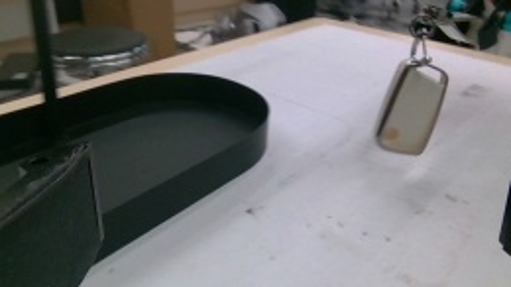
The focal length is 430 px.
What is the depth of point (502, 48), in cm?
201.5
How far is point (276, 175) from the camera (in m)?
0.324
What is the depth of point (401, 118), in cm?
32.5
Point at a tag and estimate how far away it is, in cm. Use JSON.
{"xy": [411, 105], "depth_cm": 31.8}
